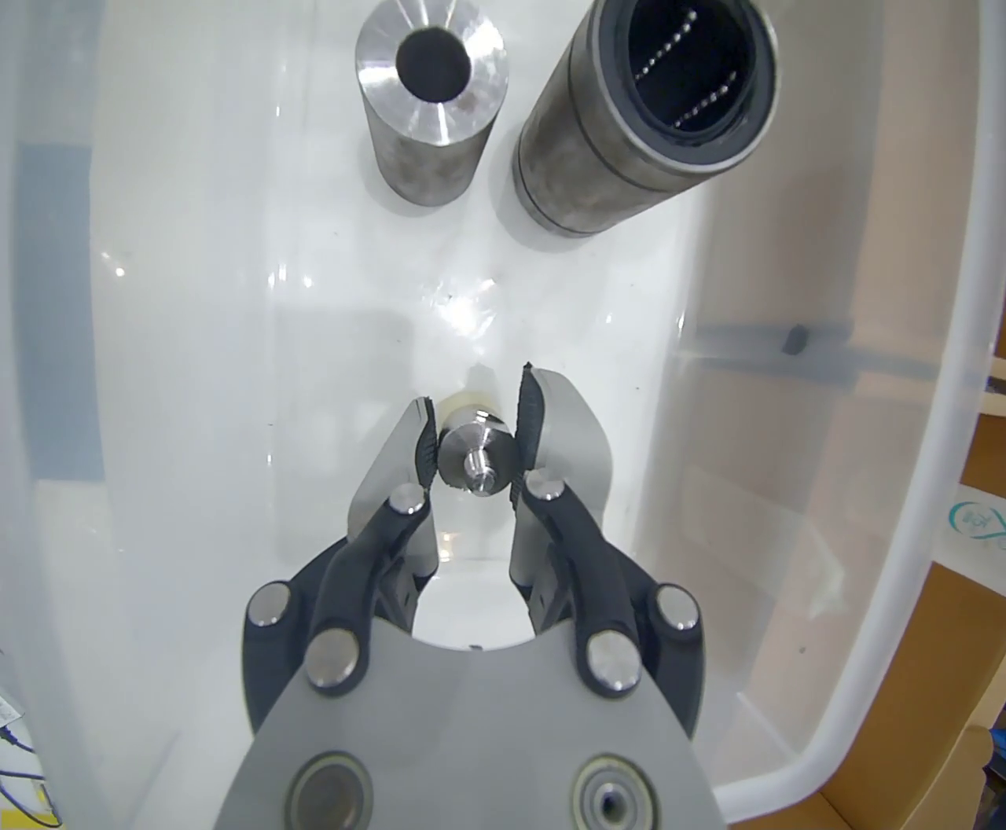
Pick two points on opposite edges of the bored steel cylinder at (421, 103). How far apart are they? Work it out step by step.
Actual size ≈ 3.4 cm
Endpoints: (364, 103), (501, 103)
Apparent size = 501 − 364 = 137 px
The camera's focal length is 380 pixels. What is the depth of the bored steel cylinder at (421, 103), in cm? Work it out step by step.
Depth = focal length × actual size / apparent size = 380 × 3.4 / 137 = 9.4 cm
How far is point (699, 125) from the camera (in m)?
0.092
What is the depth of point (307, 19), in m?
0.122
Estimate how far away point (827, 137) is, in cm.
10.7
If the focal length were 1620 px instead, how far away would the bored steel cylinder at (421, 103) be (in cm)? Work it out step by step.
Depth = focal length × actual size / apparent size = 1620 × 3.4 / 137 = 40.2 cm
